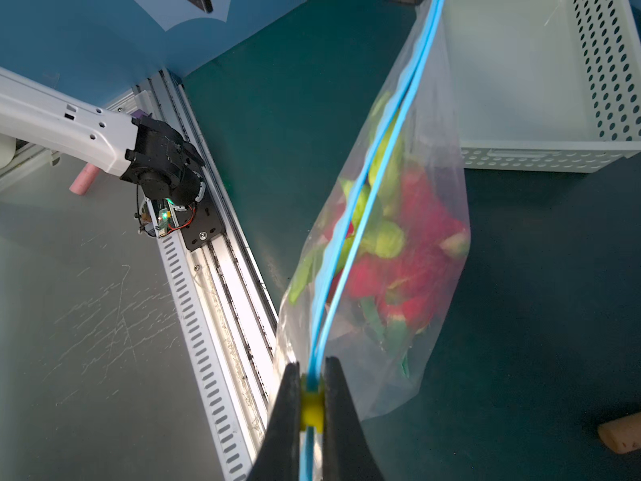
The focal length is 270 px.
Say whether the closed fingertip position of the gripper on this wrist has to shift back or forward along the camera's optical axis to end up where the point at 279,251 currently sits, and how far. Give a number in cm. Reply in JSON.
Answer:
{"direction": "forward", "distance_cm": 32.7}

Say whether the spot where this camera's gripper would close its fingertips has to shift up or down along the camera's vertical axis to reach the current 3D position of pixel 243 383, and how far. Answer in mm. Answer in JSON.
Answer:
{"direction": "down", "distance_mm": 138}

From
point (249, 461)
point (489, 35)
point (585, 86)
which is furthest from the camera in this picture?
point (489, 35)

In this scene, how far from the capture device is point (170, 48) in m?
0.53

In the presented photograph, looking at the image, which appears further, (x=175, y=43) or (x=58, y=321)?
(x=175, y=43)

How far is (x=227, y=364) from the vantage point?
383 mm

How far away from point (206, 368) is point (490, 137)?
53.2 cm

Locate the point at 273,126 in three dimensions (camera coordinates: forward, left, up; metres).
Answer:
(0.487, 0.088, 0.198)

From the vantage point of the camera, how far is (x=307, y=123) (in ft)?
1.58

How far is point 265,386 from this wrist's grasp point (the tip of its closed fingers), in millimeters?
319

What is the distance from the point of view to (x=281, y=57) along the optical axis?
20.91 inches

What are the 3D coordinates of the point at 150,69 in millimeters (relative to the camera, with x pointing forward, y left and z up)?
(541, 370, 347)

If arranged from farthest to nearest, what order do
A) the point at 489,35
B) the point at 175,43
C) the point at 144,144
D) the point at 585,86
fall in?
the point at 175,43 > the point at 489,35 > the point at 585,86 > the point at 144,144

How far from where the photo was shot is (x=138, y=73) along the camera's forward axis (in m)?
0.54

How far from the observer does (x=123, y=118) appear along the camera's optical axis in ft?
1.00

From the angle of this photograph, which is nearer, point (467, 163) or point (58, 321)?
point (467, 163)

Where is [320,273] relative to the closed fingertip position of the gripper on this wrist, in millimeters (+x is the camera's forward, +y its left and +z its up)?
(-4, -3, 37)

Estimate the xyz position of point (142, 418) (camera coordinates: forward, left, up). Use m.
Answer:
(0.380, 0.259, -0.240)

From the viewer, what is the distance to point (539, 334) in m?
0.36

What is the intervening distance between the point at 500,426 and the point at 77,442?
57.3cm

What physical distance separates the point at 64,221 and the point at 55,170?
129 mm

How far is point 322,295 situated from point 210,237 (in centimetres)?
38.0

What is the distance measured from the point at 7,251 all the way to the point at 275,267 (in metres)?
0.56

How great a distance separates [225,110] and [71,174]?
0.35 metres

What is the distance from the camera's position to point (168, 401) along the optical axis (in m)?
0.38

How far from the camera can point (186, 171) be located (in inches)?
15.51

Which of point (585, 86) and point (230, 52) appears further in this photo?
point (230, 52)
